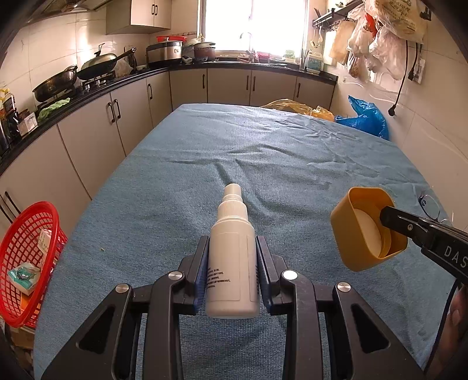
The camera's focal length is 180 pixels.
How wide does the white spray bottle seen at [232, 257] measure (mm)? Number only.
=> 27
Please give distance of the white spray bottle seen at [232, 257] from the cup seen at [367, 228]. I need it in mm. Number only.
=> 123
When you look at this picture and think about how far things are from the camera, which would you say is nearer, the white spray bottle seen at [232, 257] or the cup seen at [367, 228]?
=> white spray bottle
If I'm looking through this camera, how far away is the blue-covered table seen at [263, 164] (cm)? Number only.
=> 24.5
